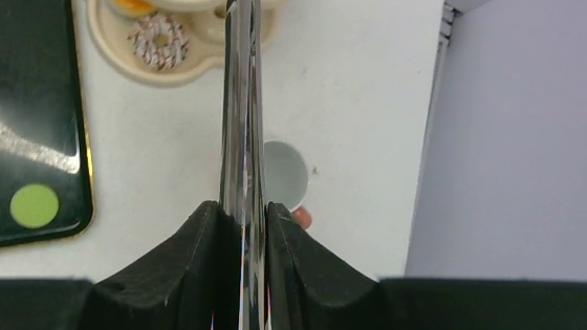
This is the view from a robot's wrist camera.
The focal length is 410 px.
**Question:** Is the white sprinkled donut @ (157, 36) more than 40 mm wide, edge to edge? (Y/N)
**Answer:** Y.

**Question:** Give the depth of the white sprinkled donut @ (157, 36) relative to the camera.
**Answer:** It's roughly 47.6 cm from the lens.

